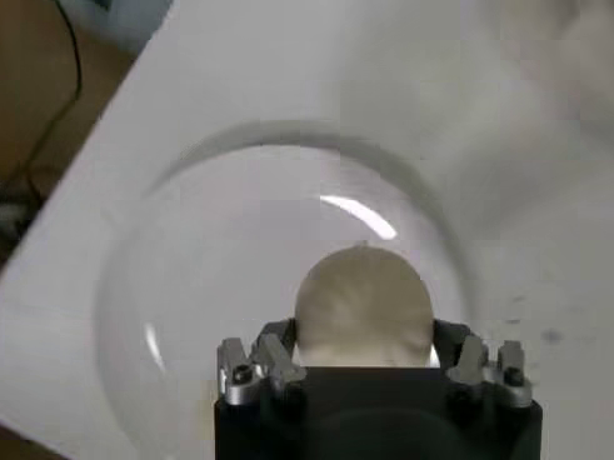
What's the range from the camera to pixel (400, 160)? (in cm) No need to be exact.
36cm
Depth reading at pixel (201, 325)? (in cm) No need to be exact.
37cm
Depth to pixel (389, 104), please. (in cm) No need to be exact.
35cm
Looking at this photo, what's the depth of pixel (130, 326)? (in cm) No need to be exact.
37cm
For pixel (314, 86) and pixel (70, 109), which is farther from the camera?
pixel (70, 109)
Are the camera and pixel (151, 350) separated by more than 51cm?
no
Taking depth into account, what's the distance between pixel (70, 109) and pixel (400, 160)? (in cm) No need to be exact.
100cm
